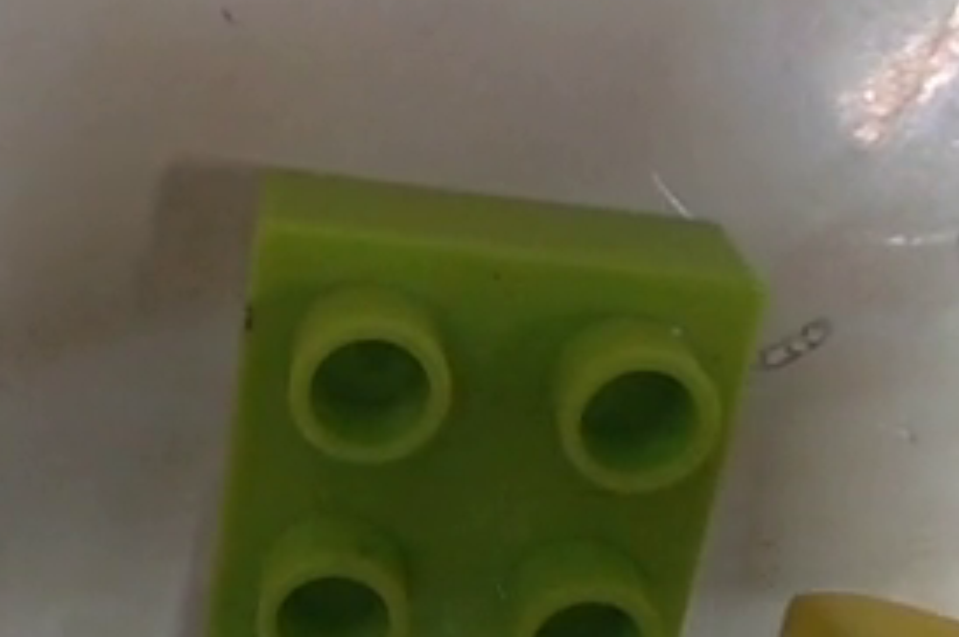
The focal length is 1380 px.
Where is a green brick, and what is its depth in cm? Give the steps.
Position in the image: (491, 386)
Opposite edges: (215, 571), (676, 633)
Size in pixels = √((676 − 215)² + (633 − 571)²) = 465 px
Real size ≈ 2.9 cm
Depth = focal length × real size / size in pixels = 1380 × 2.9 / 465 = 8.6 cm
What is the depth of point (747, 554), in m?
0.10
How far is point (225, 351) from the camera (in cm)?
9.5
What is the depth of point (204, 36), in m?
0.09
